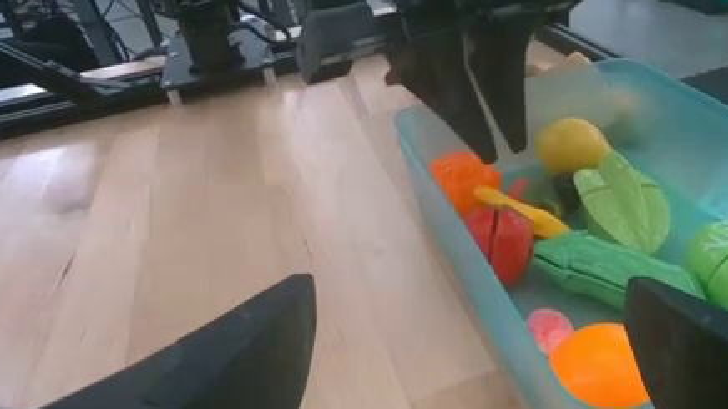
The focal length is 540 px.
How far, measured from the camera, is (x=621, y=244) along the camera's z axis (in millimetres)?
282

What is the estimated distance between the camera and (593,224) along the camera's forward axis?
11.80 inches

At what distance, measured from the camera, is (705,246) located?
0.252 metres

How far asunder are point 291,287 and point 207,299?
0.892 feet

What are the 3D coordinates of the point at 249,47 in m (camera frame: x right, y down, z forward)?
(-0.137, -0.192, 0.684)

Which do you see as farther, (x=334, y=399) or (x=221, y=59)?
(x=221, y=59)

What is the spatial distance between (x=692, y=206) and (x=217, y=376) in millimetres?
360

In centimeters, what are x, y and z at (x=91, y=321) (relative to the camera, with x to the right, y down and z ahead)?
(-16.9, 7.3, 35.7)

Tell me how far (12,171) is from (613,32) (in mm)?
3308

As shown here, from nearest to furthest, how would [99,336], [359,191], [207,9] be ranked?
[99,336] → [359,191] → [207,9]

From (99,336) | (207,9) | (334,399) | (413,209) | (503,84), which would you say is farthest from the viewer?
(207,9)

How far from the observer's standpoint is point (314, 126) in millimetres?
539

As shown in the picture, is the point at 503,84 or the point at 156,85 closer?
the point at 503,84

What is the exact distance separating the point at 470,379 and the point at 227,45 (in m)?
0.512

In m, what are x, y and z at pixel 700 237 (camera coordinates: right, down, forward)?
(0.173, 0.017, 0.259)

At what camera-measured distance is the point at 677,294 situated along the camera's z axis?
8.9 centimetres

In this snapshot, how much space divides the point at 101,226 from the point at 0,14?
5.726ft

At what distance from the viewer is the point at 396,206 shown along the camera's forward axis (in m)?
0.400

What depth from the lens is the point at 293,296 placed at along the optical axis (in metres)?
0.093

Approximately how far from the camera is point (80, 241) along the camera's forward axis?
43.7cm

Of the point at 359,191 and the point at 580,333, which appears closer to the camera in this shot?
the point at 580,333

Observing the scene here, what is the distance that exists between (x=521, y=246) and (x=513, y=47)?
116 mm

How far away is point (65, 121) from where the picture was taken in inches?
25.30
